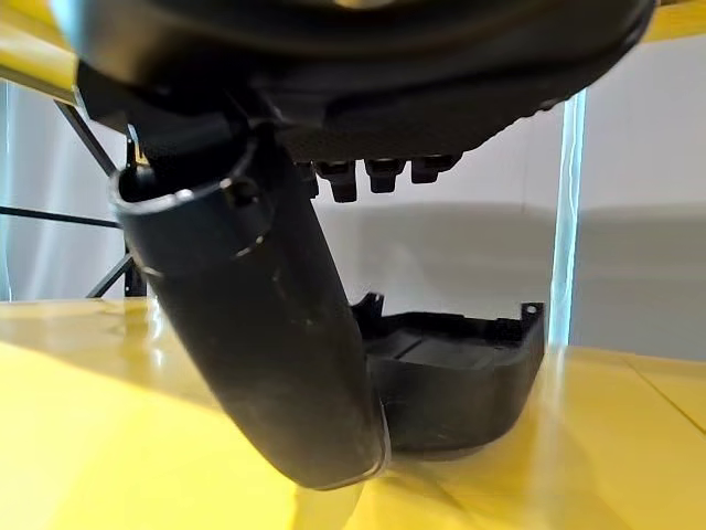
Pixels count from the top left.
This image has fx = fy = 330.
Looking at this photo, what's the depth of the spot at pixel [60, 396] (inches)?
approximately 9.1 in
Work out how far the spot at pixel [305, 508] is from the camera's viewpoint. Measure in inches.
approximately 5.0 in
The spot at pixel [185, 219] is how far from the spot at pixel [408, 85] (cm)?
approximately 4.0 cm
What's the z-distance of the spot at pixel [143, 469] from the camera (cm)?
approximately 15.3 cm
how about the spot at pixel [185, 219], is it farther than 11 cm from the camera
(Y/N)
N
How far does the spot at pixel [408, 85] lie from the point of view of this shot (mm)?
approximately 51 mm
